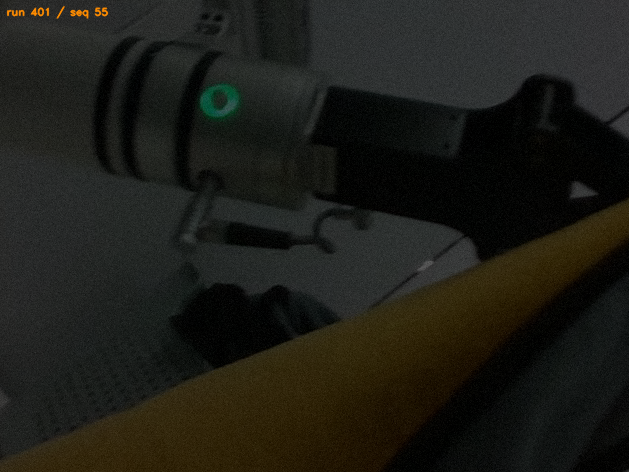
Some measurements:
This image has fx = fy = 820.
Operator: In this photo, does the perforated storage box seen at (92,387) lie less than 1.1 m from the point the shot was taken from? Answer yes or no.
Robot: Yes.
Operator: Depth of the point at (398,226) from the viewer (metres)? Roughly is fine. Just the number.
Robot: 0.85
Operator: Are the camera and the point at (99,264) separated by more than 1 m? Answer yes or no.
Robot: No.
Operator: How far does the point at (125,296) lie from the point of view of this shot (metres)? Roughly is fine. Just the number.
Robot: 0.75
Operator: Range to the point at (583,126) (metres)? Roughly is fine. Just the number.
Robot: 0.26
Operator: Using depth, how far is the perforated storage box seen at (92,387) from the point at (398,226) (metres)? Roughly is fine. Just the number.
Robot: 0.38
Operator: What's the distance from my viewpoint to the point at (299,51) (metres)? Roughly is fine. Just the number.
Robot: 0.34
